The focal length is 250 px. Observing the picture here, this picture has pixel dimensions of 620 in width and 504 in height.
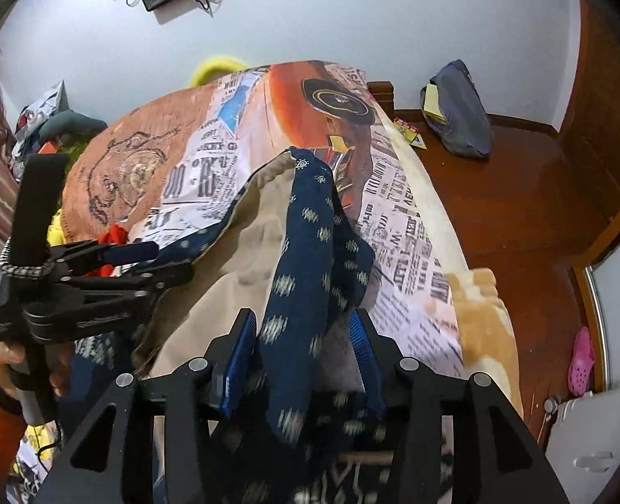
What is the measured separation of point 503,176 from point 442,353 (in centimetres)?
118.9

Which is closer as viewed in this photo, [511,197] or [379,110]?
[379,110]

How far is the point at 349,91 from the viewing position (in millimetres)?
442

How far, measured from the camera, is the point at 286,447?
77 mm

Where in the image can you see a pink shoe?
(582,360)

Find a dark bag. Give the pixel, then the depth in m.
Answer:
[460,109], 0.875 m

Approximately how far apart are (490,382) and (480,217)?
3.317 feet

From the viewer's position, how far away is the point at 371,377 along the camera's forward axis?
0.254 ft

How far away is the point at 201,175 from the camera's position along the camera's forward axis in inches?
13.28

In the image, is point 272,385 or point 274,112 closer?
point 272,385

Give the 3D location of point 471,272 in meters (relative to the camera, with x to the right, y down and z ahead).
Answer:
(0.165, 0.021, 0.220)

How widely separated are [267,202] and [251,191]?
22mm

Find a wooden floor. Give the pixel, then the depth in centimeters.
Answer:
(493,212), 83.4 centimeters

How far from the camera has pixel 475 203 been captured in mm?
872

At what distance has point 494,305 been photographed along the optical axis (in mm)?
200

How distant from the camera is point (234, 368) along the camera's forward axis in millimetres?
75

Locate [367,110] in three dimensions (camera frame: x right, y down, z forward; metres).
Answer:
(0.112, -0.272, 0.425)

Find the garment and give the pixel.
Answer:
[308,245]

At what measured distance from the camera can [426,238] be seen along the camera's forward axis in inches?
10.01

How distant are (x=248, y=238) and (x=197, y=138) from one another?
0.849 feet

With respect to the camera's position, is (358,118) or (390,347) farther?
(358,118)
